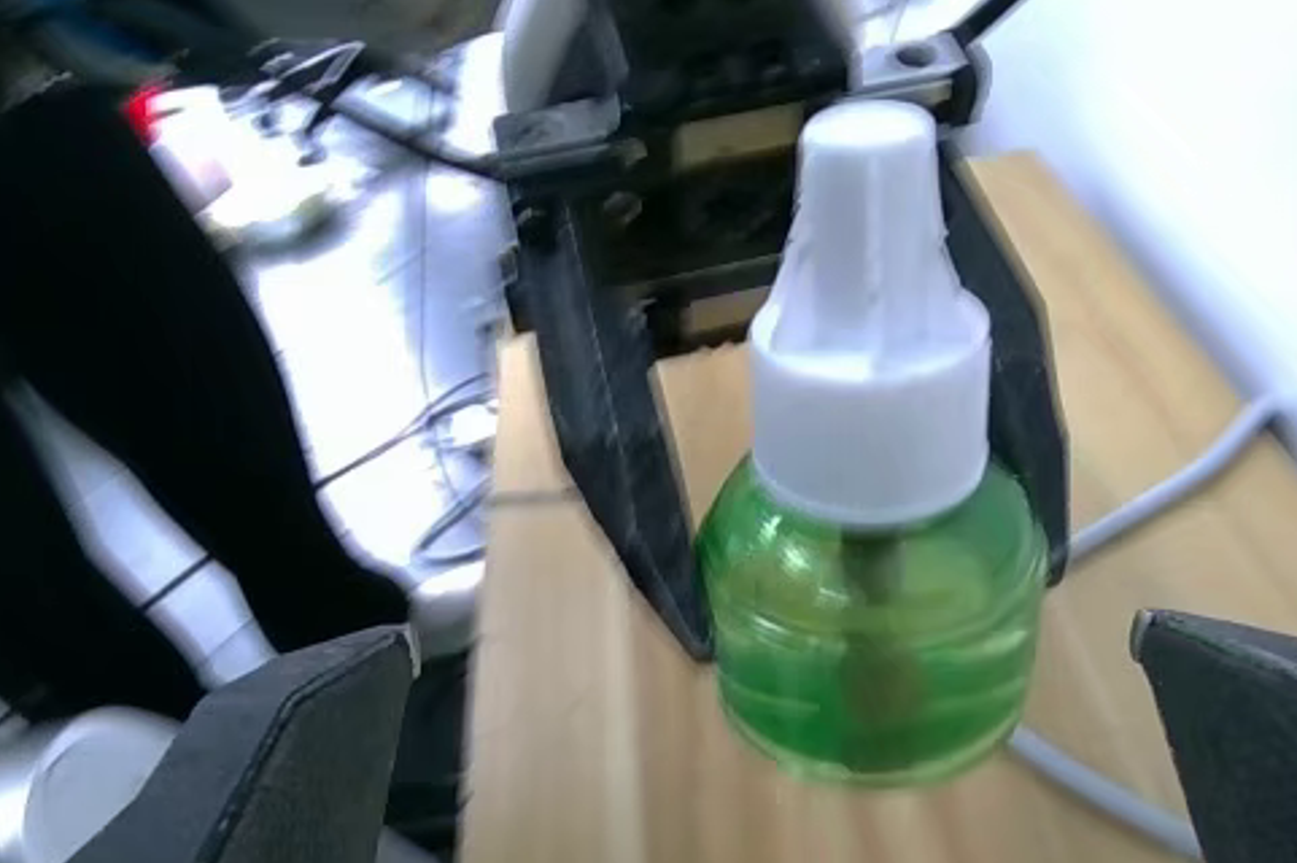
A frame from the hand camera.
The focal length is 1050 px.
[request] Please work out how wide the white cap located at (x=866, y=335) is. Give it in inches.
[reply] 0.9 in
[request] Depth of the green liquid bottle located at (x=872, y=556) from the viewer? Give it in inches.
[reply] 4.4 in
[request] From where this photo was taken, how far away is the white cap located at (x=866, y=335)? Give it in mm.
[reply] 99 mm
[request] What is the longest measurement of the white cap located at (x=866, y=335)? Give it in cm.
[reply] 4.1 cm
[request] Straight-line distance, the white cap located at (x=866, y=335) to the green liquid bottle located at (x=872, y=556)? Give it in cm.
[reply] 2.5 cm
